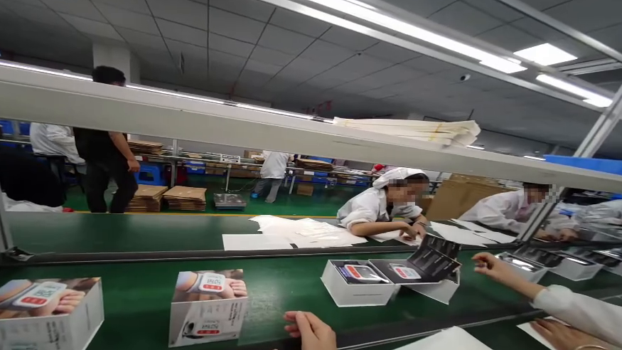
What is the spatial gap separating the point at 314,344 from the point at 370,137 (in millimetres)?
432

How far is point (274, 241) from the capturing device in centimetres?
78.7

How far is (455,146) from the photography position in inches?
15.80

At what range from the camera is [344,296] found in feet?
1.698

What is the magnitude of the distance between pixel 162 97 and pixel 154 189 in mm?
2942

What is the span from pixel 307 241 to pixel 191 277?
0.533 meters

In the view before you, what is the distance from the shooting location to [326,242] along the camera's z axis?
2.860 ft

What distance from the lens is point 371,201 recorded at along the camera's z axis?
3.968ft

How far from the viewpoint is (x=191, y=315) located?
31.4cm

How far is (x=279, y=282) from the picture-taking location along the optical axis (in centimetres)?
58.0

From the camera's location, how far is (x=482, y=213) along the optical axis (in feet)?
5.972

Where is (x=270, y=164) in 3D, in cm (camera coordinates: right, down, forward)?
(-64.2, -21.2, 349.2)

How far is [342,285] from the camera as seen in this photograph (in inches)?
20.70

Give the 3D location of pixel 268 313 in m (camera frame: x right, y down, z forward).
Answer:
(-0.093, 0.405, 0.449)

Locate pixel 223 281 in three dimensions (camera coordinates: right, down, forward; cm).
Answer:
(-16.0, 25.9, 36.9)
